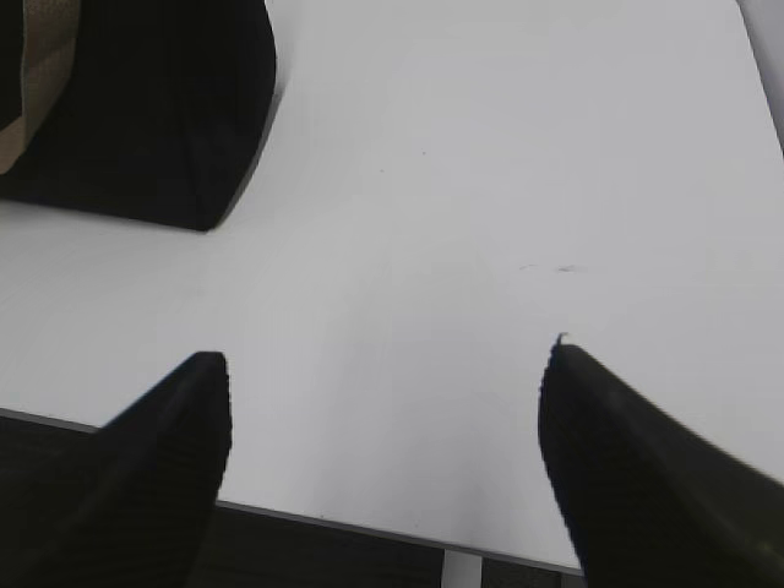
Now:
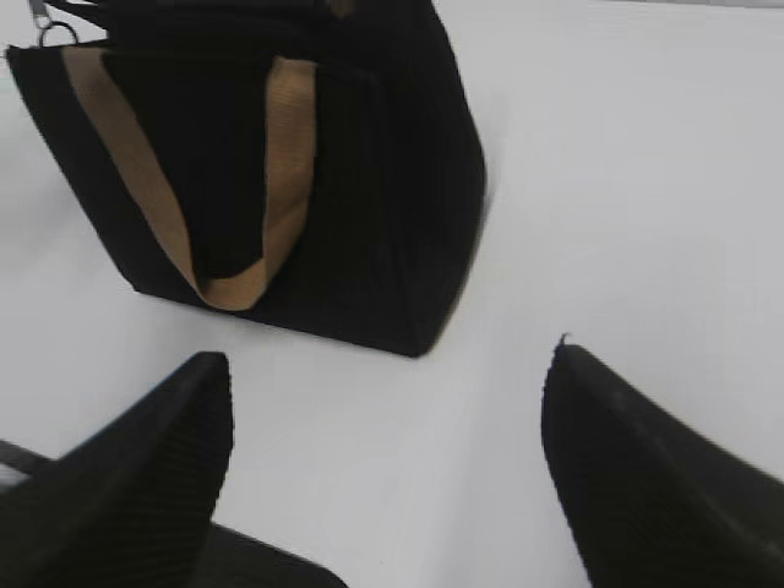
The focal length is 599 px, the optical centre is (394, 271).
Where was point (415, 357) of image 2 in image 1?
[202, 232]
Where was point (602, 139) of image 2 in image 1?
[384, 48]
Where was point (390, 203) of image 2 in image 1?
[169, 48]
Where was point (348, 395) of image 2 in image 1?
[126, 270]
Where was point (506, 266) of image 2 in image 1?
[294, 153]
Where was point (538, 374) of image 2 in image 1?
[322, 246]
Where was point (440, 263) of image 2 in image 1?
[226, 136]
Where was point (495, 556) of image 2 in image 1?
[278, 400]
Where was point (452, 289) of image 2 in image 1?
[240, 169]
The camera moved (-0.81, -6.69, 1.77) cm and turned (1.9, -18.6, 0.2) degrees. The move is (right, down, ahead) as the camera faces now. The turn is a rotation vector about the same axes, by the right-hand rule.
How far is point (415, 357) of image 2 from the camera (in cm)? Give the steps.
Match in image 1: (202, 232)
Lens distortion: small
Corrected for the turn = (202, 232) rotated by (-1.9, 18.6, -0.2) degrees = (403, 254)
Disparity in y = 254 − 357 = -103 px
Pixels from centre = 254 − 271 = -17 px
Depth = (focal length × move down − pixels from centre × move ahead) ÷ disparity = (599 × (-6.69) − (-17) × 1.77) ÷ (-103) = (-4007.31 − (-30.09)) ÷ (-103) = -3977.22 ÷ (-103) = 38.6 cm
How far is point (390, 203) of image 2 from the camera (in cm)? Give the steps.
Match in image 1: (169, 48)
Lens distortion: small
Corrected for the turn = (169, 48) rotated by (-1.9, 18.6, -0.2) degrees = (374, 84)
Disparity in y = 84 − 203 = -119 px
Pixels from centre = 84 − 271 = -187 px
Depth = (focal length × move down − pixels from centre × move ahead) ÷ disparity = (599 × (-6.69) − (-187) × 1.77) ÷ (-119) = (-4007.31 − (-330.99)) ÷ (-119) = -3676.32 ÷ (-119) = 30.9 cm
